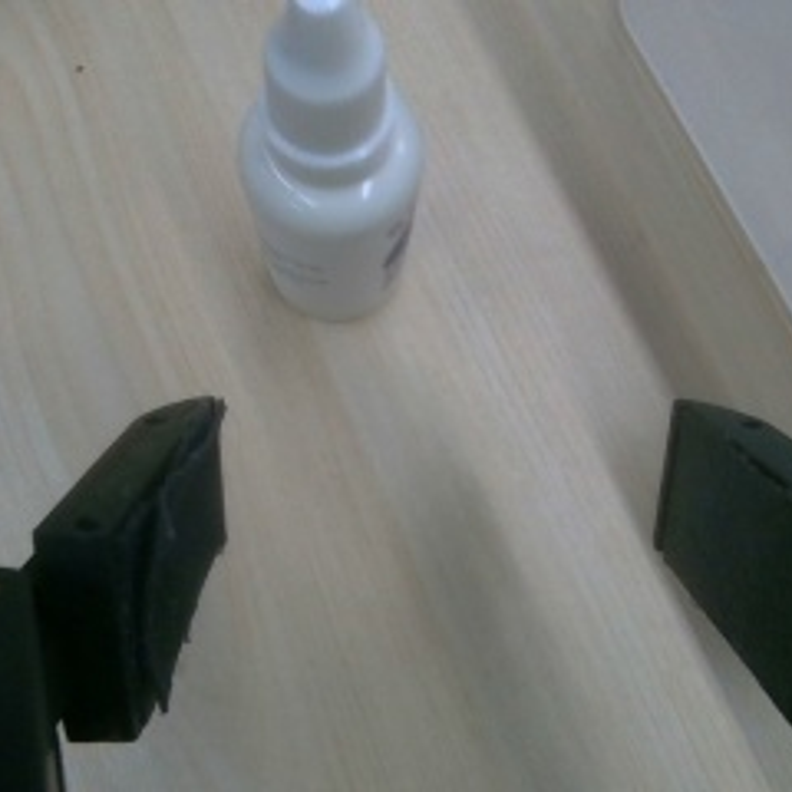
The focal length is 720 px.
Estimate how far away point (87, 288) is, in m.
0.161
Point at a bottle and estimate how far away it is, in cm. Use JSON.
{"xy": [331, 169], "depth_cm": 11.3}
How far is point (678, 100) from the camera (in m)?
0.175
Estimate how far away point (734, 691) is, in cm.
15.2
